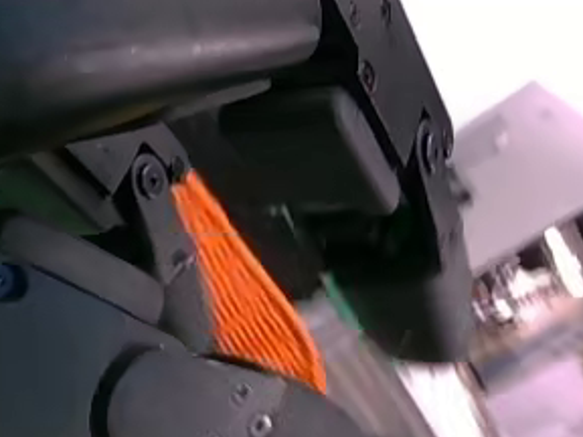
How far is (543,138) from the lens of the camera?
1570 millimetres

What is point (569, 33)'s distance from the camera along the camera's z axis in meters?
2.188

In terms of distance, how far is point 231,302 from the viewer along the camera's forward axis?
1.746ft

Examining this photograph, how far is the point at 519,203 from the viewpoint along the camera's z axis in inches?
57.71

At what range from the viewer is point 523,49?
220.4cm

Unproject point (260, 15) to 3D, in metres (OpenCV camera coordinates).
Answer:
(-0.003, -0.020, 0.078)

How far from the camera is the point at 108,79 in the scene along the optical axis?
64mm

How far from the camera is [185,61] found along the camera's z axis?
70 mm

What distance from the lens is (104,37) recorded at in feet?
0.208

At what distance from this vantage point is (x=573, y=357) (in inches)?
242.94
